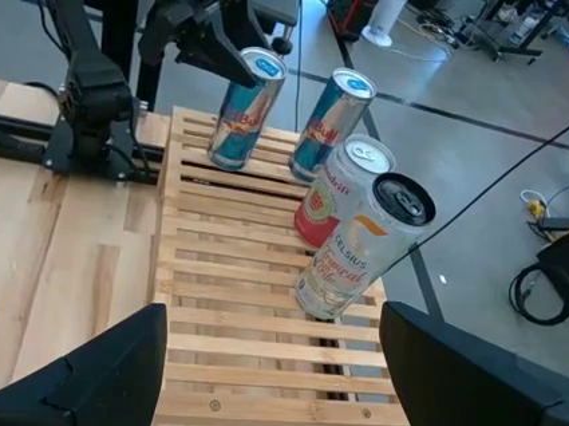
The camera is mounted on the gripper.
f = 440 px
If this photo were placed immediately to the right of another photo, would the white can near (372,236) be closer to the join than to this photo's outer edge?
no
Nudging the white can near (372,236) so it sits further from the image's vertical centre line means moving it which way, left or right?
right
